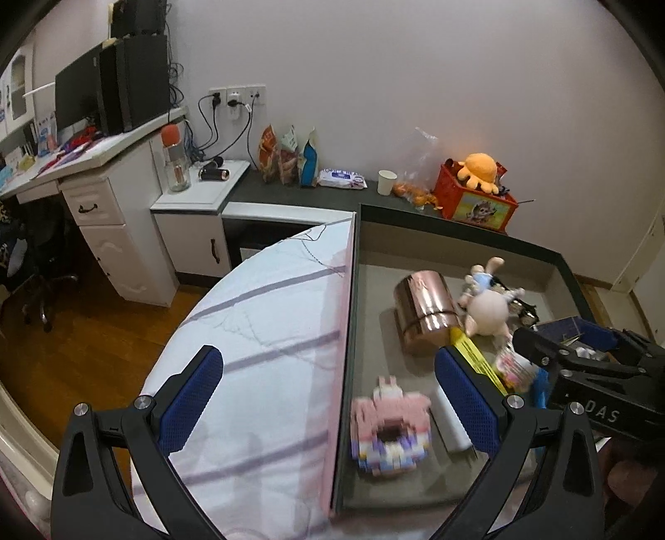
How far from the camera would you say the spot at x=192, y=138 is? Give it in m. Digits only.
0.939
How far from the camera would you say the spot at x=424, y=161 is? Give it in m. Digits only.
0.881
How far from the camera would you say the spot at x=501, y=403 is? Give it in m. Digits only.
0.062
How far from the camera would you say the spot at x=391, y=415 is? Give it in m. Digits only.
0.133
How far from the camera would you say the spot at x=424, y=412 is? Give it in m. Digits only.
0.136
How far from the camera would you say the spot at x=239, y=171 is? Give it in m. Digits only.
0.958
